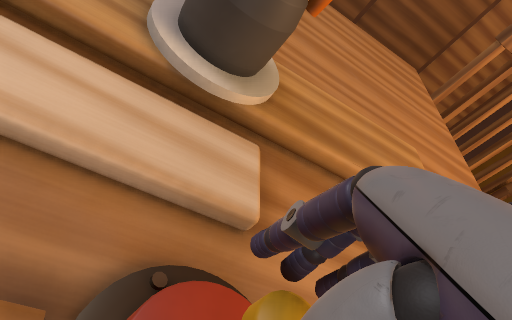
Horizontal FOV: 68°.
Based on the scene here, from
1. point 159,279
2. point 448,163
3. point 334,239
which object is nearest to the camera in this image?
point 334,239

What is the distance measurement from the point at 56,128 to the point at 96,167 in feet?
0.140

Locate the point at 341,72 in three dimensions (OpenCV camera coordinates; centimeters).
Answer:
(18.8, -19.3, 83.2)

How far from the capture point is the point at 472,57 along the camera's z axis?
6.722ft

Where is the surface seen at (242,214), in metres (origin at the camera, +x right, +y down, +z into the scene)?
(-0.013, 0.051, 0.355)

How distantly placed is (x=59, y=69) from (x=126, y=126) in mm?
75

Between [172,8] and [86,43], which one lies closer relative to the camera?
[86,43]

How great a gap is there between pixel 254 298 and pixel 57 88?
9.72 inches

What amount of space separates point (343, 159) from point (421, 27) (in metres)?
1.727

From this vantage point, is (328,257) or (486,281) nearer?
(486,281)

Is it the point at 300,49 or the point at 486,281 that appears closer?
the point at 486,281

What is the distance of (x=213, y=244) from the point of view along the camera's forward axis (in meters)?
0.346

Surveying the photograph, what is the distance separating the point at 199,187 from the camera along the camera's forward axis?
34.0cm

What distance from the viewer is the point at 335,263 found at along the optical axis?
1.407 ft

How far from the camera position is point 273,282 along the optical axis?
0.360m

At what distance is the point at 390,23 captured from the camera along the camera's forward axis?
1.921 meters

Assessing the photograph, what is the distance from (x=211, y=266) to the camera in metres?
0.331

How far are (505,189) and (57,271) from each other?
1669 mm

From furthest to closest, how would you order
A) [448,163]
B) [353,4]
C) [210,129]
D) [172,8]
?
[353,4] → [448,163] → [172,8] → [210,129]

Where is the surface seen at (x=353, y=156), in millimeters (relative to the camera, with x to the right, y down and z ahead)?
(139, -5, 538)

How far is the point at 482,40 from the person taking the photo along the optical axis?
6.494ft

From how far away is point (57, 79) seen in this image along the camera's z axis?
0.321 metres

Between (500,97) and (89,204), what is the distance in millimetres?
1351
